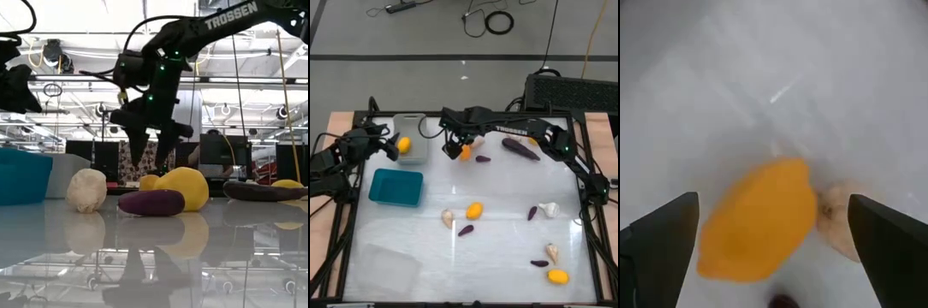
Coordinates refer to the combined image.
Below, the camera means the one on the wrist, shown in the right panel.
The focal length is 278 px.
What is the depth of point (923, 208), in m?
0.180
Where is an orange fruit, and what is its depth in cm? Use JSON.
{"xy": [758, 220], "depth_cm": 12.9}
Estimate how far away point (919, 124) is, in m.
0.179
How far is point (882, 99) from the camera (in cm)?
17.8
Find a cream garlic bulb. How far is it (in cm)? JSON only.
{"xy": [839, 224], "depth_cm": 14.9}
